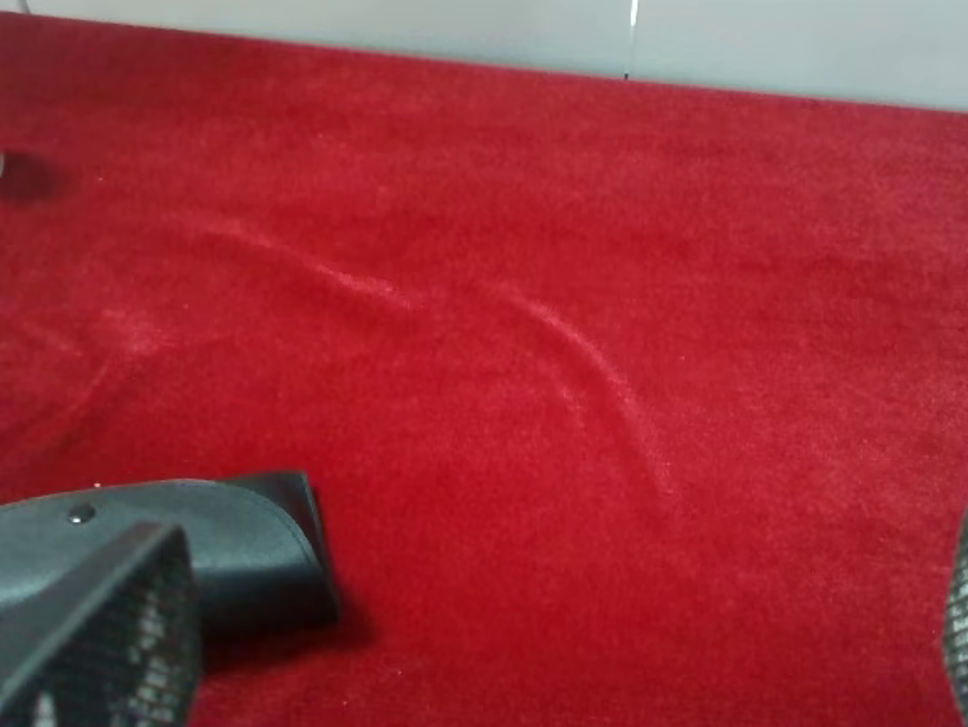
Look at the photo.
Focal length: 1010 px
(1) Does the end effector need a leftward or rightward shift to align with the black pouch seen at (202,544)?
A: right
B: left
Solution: B
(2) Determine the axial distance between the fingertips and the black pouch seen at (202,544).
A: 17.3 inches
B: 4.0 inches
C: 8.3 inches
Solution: C
